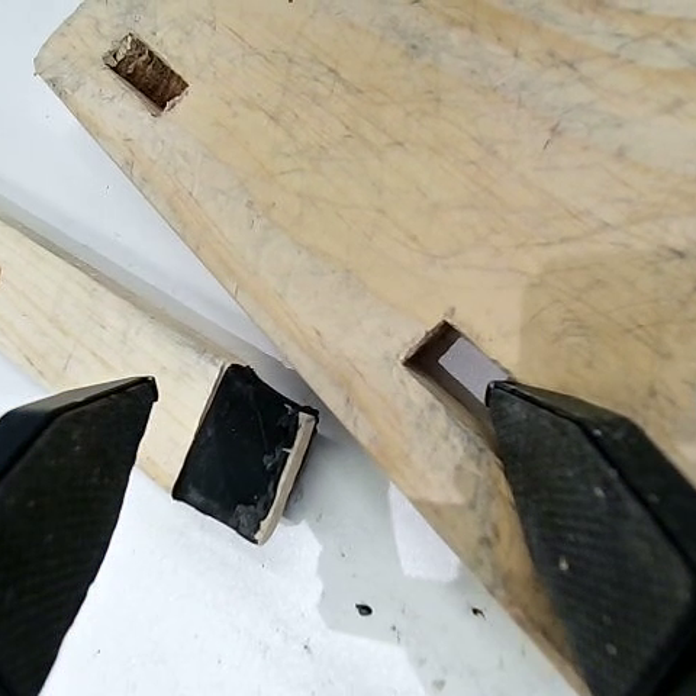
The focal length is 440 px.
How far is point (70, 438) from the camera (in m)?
0.071
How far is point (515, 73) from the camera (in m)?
0.110
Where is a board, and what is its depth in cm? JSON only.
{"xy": [65, 325], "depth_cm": 13.9}
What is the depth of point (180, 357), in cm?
12.7
